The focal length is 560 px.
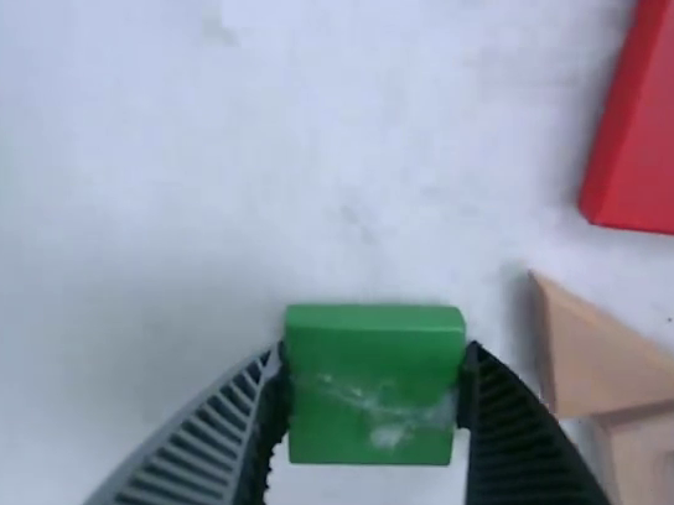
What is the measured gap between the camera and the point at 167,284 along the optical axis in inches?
4.50

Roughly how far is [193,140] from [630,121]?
75 millimetres

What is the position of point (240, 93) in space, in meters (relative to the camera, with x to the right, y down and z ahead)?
(-0.017, -0.028, 0.099)

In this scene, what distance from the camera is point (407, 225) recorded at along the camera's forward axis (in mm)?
108

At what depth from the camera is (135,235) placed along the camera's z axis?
110 millimetres

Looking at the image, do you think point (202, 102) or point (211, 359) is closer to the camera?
point (202, 102)

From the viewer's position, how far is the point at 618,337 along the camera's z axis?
0.369 feet

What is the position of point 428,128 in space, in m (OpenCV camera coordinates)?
(0.016, -0.022, 0.101)

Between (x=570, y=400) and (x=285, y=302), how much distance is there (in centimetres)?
6.2

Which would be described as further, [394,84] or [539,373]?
[539,373]

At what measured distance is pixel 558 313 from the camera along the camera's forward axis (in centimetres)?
11.0

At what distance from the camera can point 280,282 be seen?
0.372 ft

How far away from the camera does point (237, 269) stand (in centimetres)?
11.2

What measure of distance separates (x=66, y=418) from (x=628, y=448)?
128 mm

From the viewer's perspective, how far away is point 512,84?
97 mm
